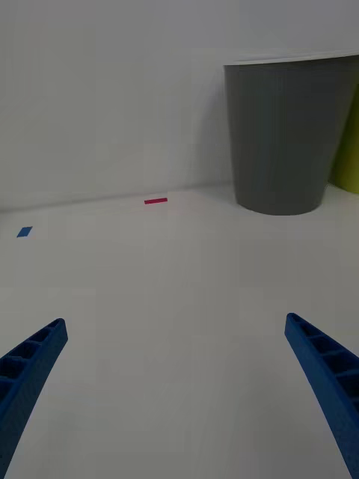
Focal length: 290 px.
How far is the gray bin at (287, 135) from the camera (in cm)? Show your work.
Real span ≈ 23.3 cm
Opposite edges: (291, 61), (302, 213)
Span in pixels = sqrt((302 - 291)^2 + (213 - 61)^2) = 152 px
Depth = focal length * real span / span in pixels = 290 * 23.3 / 152 = 44.5 cm
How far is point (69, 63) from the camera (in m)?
0.492
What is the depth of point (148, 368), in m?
0.267
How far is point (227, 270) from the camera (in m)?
0.387
